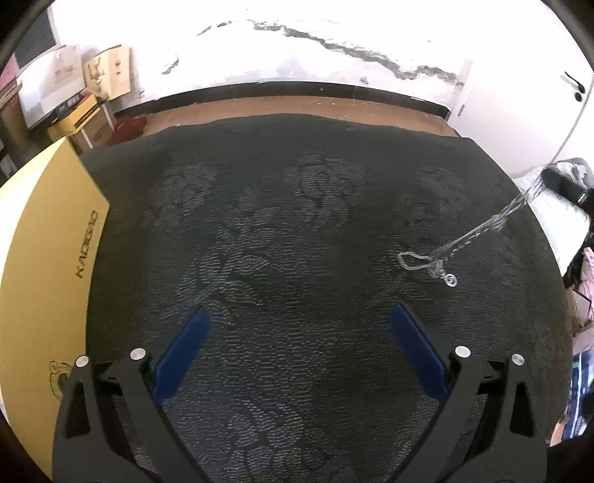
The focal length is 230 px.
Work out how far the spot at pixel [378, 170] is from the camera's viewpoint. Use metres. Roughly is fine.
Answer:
0.25 m.
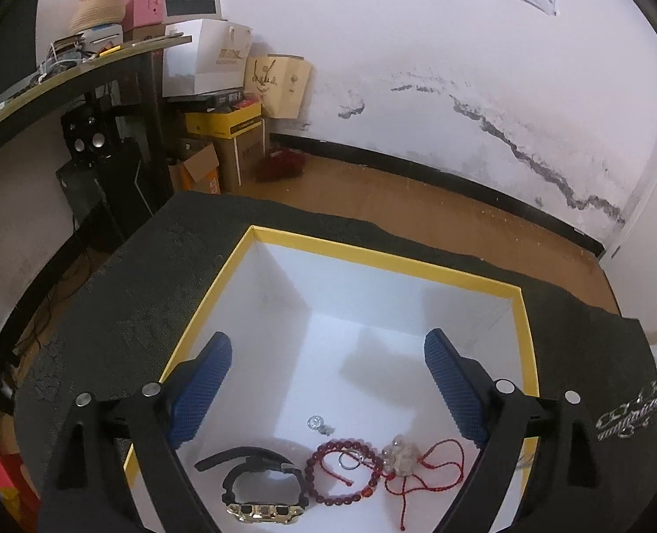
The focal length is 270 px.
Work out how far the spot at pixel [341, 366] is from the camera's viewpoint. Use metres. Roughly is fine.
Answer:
0.25 m.
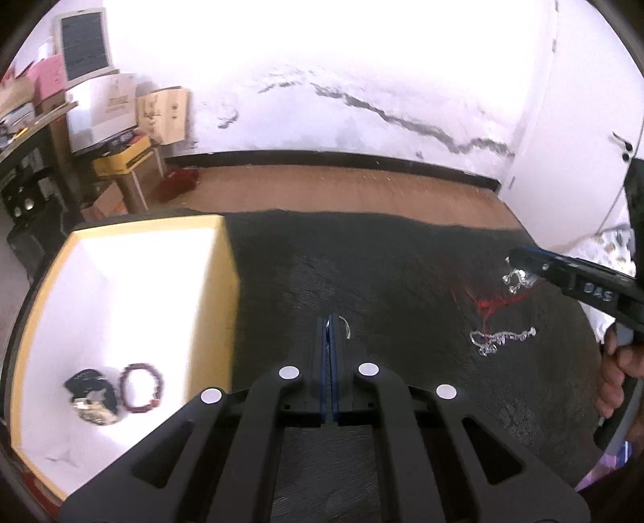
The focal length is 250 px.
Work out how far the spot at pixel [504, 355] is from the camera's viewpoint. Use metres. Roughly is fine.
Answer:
0.26 m.
